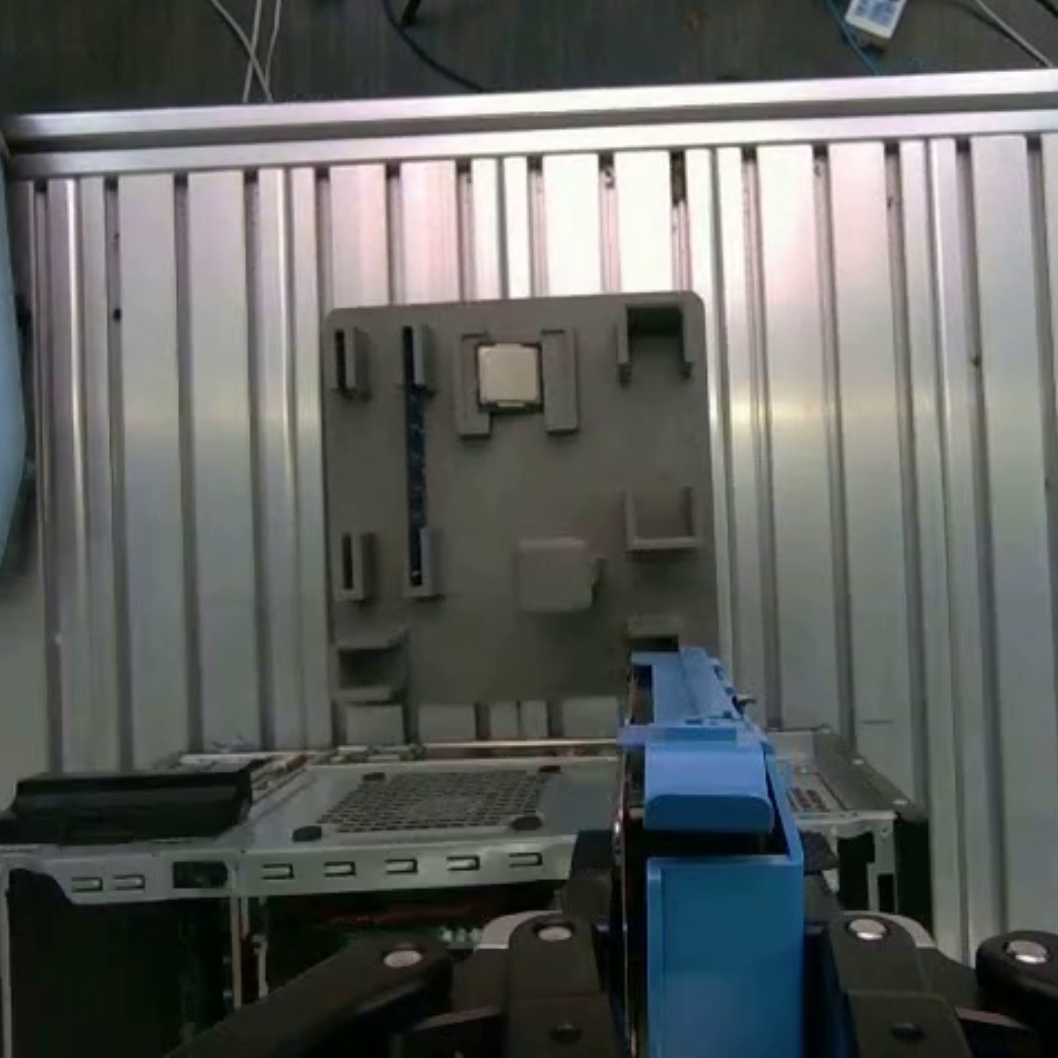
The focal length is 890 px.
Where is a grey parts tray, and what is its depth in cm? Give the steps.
Pixel: (521, 467)
Opposite edges: (509, 302), (527, 699)
Apparent span = sqrt((527 - 509)^2 + (699 - 302)^2) = 397 px
Actual span: about 21.6 cm
Depth = focal length * actual span / apparent span = 890 * 21.6 / 397 = 48.4 cm
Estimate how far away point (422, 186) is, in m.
0.495
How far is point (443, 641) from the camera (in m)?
0.477
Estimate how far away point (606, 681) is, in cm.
47.9
